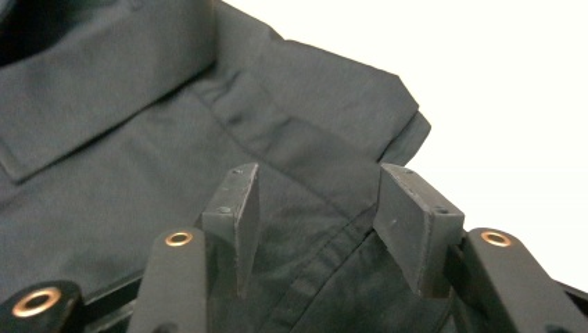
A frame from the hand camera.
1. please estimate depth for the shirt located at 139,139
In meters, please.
0.138
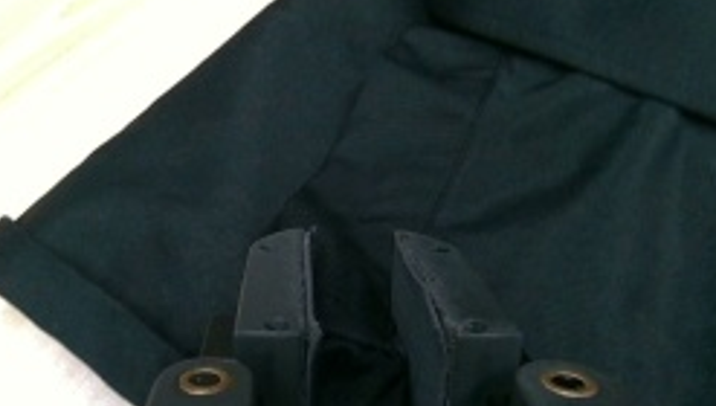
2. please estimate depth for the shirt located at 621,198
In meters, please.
0.177
